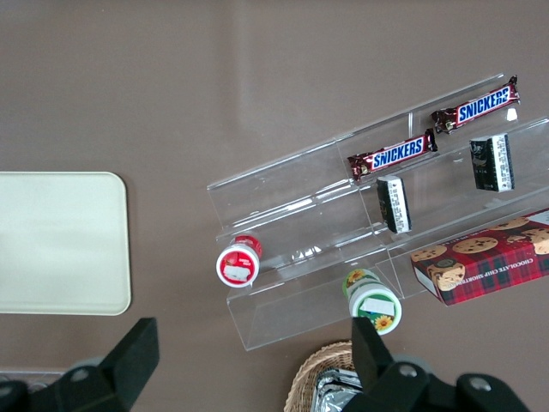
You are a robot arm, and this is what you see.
Input: I want to know how far pixel 200,342 is from the camera. In cm, please.
Output: I'd say 62.0 cm.
Input: I want to know how far pixel 322,347 is from the camera. In cm, please.
Output: I'd say 61.1 cm.
Input: I want to know how far pixel 140,285 is from the camera. In cm, please.
Output: I'd say 60.9 cm.
